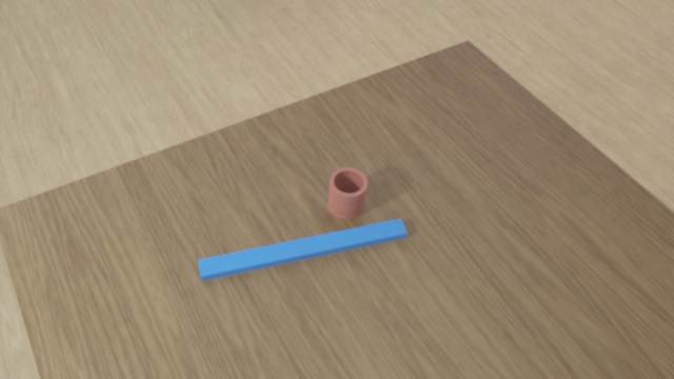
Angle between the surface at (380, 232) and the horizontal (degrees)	1
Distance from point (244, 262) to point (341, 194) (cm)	13.6
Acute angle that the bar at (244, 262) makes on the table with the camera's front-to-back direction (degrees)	70
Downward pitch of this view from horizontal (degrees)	50
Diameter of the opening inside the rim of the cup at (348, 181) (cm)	3.6
